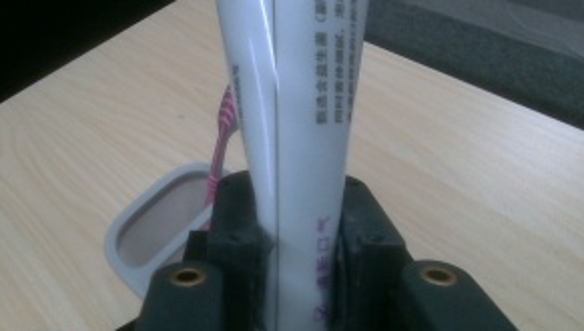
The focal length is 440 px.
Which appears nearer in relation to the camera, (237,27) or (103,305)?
(237,27)

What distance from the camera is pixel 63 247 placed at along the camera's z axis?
1.102ft

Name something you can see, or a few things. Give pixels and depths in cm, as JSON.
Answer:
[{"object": "grey cup", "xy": [163, 227], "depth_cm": 23.3}, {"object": "pink toothbrush", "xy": [223, 131], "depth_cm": 20.8}]

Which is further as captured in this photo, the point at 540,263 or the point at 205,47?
the point at 205,47

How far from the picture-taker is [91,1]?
1.906 ft

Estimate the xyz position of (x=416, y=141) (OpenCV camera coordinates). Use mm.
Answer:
(106, -20, 390)

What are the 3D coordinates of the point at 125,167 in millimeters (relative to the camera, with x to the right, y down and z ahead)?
(-153, 2, 386)

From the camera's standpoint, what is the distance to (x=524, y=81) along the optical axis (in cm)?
133.8

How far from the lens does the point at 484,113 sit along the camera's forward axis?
0.407m

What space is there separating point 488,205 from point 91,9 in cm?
55.1

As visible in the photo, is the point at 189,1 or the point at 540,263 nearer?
the point at 540,263

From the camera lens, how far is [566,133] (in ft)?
1.272

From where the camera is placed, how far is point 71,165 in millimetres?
391

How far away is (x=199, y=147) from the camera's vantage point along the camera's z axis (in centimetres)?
39.8

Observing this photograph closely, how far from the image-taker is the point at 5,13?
50.3 cm

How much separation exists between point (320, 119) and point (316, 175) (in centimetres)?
1.1

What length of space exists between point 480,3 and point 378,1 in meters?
0.342
